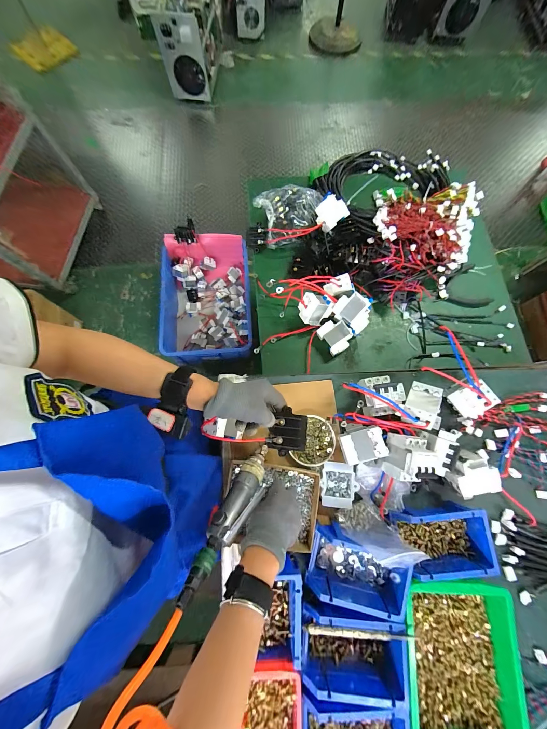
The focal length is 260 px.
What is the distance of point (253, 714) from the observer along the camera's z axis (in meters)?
0.410

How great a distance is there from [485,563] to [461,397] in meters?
0.292

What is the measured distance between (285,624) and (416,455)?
37.1 centimetres

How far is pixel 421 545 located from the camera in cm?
47.3

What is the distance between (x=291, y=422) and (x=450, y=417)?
39.0cm

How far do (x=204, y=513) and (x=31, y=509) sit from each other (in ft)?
0.936

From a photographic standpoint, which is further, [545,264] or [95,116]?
[95,116]

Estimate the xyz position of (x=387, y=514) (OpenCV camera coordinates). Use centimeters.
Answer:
(21.2, 27.8, 47.8)

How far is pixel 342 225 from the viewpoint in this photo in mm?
698

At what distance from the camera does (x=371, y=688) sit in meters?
0.393

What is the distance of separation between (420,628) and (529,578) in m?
0.242

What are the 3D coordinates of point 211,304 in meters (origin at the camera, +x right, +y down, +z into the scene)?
(-0.340, -0.325, 1.411)

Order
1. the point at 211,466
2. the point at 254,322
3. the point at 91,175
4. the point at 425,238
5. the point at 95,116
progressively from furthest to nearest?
the point at 95,116
the point at 91,175
the point at 254,322
the point at 425,238
the point at 211,466

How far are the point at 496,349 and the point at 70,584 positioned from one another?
899 millimetres

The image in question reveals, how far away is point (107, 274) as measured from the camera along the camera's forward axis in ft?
4.700

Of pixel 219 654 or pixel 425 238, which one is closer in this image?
pixel 219 654

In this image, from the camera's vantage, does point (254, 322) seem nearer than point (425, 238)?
No

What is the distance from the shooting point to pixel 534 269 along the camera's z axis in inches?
55.69

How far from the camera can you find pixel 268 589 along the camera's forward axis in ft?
1.081

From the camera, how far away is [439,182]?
0.779 meters

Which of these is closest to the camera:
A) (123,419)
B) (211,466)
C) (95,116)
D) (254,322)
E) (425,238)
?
(123,419)

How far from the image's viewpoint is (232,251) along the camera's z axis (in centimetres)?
134.8

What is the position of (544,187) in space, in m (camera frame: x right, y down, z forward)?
(1.746, -1.143, 1.671)
